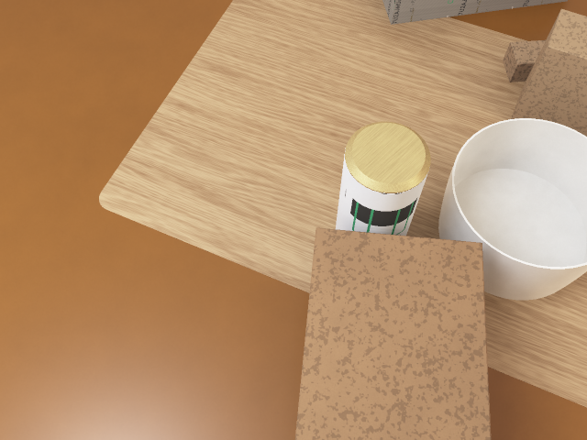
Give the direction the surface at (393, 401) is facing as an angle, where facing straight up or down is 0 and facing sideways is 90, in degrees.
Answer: 0
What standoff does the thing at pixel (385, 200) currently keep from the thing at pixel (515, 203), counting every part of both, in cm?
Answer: 2.9
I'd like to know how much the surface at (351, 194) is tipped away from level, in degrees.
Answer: 90
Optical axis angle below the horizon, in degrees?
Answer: 62
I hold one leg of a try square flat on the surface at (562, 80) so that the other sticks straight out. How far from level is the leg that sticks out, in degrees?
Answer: 0
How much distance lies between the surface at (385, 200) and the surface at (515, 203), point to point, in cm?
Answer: 18.0
